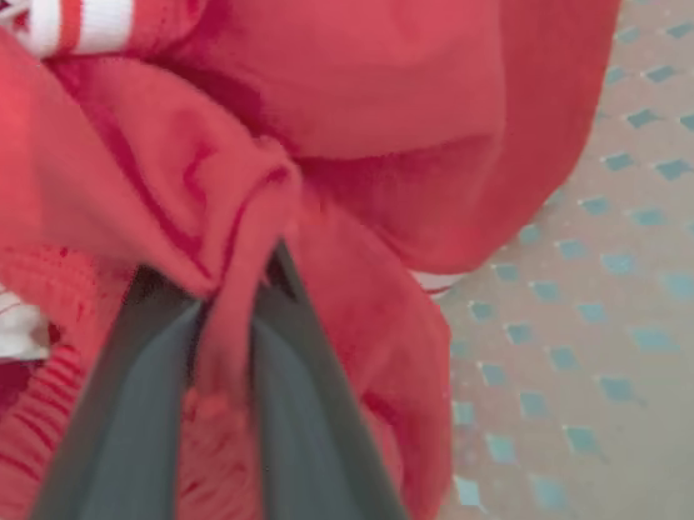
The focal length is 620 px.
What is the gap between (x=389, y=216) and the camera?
0.529ft

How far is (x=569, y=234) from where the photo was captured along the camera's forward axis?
186mm

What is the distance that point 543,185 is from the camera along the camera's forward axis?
7.55 inches

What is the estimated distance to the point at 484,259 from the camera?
0.19 m

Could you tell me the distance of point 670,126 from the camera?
17.1 centimetres

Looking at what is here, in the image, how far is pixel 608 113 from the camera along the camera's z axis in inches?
7.44
